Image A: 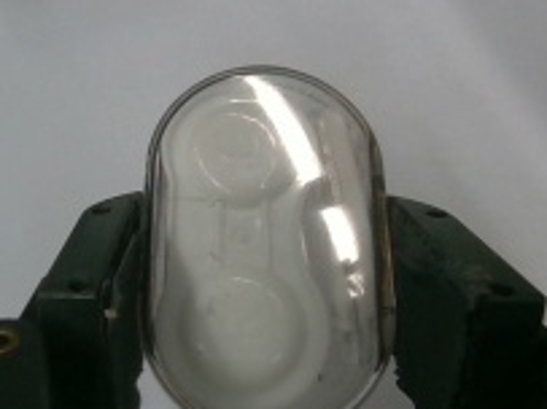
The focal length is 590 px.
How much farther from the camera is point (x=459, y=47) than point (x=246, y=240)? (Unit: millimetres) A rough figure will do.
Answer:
around 153 millimeters
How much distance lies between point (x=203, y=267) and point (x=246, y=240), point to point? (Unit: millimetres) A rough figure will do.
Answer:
around 8 millimeters
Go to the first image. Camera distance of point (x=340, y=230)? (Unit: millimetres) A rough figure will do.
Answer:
around 88 millimeters
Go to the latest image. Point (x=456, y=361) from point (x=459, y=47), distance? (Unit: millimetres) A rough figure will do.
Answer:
around 187 millimeters
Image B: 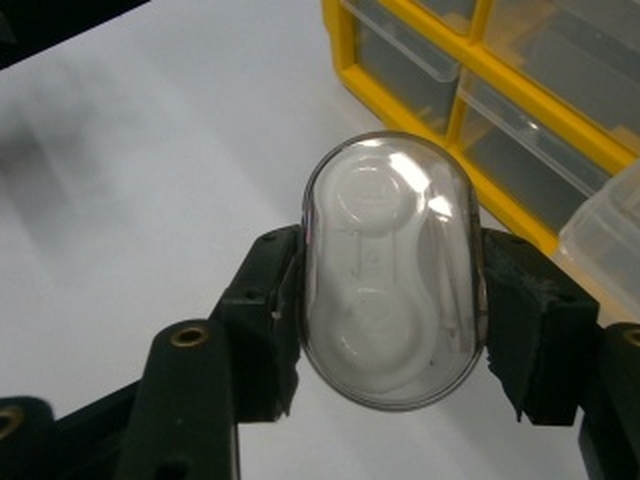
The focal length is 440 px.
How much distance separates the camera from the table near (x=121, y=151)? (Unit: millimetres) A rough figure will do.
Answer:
around 400 millimeters
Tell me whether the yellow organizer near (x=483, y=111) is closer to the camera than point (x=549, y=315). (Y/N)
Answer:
N
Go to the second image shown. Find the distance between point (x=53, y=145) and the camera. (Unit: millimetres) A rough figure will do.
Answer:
around 411 millimeters
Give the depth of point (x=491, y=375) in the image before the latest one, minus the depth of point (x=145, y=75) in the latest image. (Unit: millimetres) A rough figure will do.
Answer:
-367 millimeters
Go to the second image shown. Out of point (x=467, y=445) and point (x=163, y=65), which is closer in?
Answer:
point (x=467, y=445)
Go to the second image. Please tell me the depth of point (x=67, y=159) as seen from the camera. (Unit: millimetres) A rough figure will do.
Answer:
around 402 millimeters
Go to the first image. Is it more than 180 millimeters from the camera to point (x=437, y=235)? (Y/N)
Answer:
N
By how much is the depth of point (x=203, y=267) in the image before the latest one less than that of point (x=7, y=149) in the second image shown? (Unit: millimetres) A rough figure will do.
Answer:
328 millimeters
